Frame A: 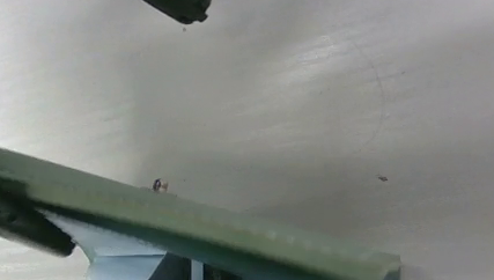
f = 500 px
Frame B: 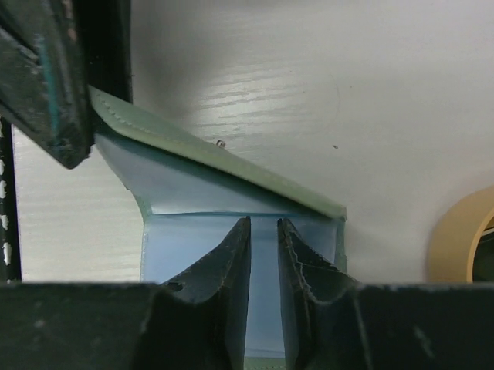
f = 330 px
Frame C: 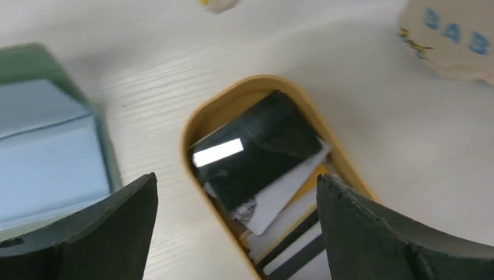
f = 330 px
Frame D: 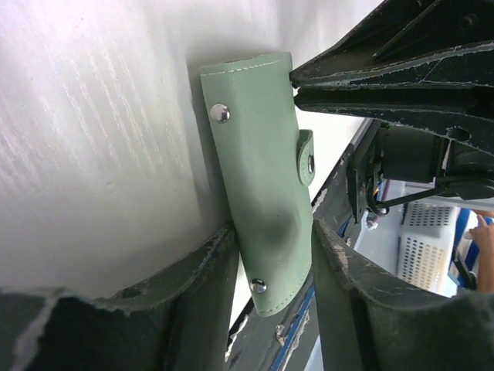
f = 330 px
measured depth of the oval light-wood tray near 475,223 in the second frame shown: 12.6cm
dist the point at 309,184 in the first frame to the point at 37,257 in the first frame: 10.4cm
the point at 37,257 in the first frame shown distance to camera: 17.7cm
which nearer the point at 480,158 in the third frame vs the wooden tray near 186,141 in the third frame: the wooden tray near 186,141 in the third frame
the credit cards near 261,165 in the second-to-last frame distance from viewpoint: 24.5cm
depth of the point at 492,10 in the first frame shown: 15.8cm
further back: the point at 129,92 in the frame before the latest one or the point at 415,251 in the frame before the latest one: the point at 129,92 in the frame before the latest one
